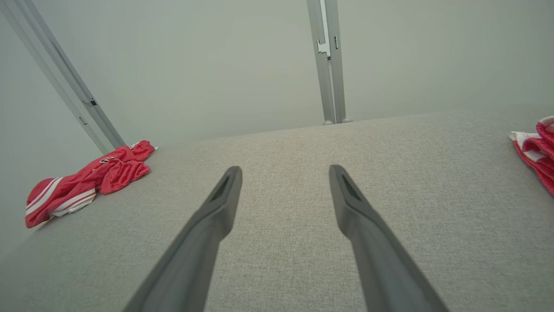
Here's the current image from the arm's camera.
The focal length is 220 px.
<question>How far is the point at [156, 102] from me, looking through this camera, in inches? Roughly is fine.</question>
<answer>about 35 inches</answer>
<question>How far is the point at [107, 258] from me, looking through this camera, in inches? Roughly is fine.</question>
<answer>about 12 inches</answer>
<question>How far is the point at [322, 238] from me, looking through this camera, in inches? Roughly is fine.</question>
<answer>about 10 inches</answer>
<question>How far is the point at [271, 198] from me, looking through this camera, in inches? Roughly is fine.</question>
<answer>about 12 inches</answer>
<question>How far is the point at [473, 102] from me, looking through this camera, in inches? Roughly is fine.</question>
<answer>about 25 inches</answer>
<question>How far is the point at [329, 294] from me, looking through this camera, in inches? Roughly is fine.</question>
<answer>about 8 inches</answer>
